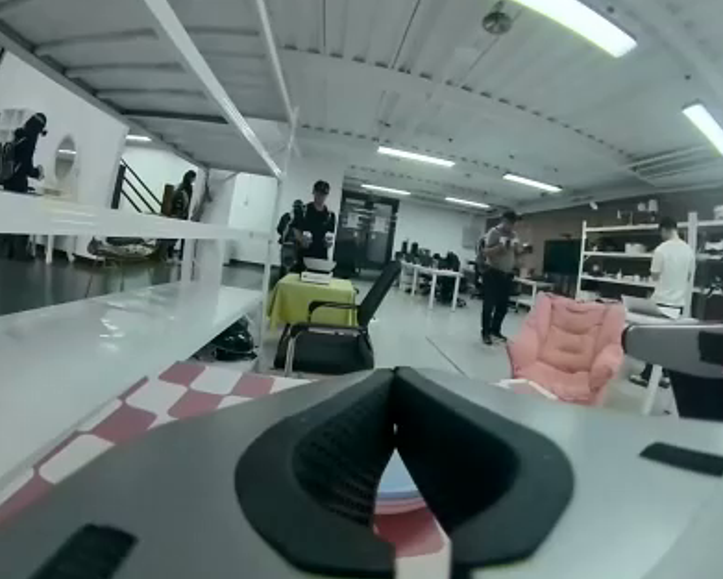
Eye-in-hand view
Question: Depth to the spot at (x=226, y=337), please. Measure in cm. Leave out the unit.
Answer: 179.1

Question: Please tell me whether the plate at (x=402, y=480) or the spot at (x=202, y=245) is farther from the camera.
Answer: spot at (x=202, y=245)

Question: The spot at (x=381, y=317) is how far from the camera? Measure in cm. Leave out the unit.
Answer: 412.7

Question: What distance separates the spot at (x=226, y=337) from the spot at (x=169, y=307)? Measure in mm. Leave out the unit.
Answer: 650

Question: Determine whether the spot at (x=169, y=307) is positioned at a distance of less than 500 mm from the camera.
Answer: no

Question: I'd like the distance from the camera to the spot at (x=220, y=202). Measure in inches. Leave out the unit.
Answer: 74.1

